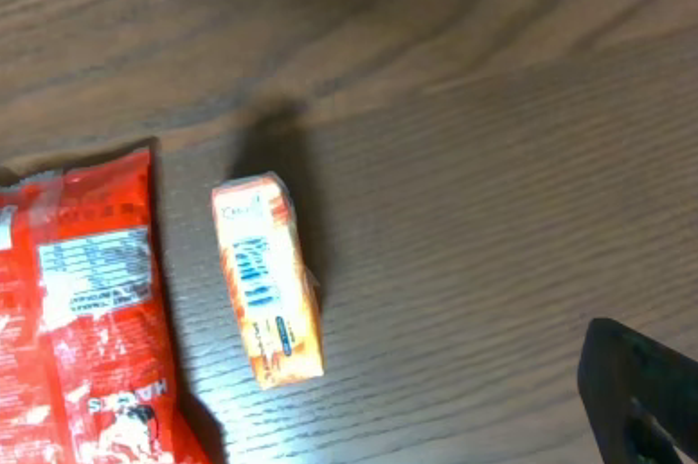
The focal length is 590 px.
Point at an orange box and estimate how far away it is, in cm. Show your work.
Position in the image: (263, 267)
Edge pixels: (242, 180), (294, 382)
Span in the image = √((294 − 242)² + (382 − 180)²) = 209 px
Real span ≈ 7.6 cm
Depth = focal length × real span ÷ span in the image = 590 × 7.6 ÷ 209 = 21.5 cm
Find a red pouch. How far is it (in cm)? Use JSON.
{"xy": [31, 252], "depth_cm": 23.2}
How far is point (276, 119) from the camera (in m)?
0.260
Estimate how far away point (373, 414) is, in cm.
25.9
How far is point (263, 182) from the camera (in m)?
0.208
